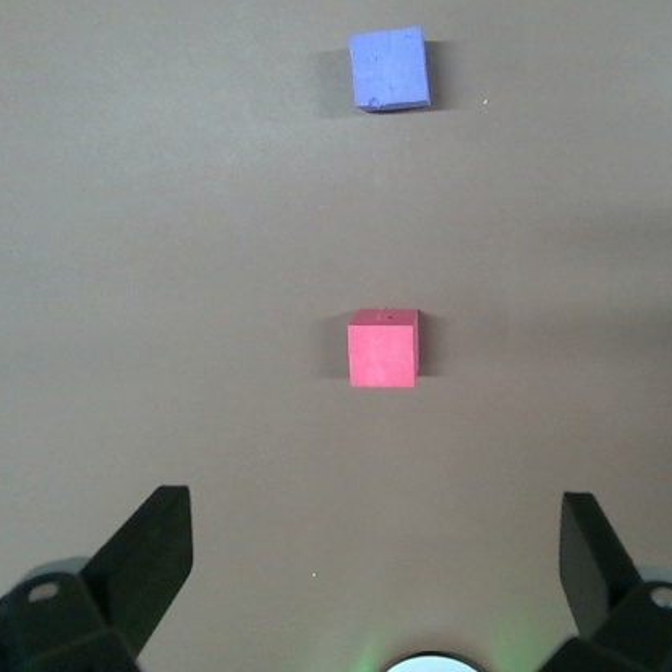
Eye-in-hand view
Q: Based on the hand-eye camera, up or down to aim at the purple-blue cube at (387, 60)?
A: up
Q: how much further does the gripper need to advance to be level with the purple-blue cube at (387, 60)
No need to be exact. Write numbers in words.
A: thirty-seven centimetres
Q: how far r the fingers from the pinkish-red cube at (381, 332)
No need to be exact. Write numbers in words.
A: forty centimetres
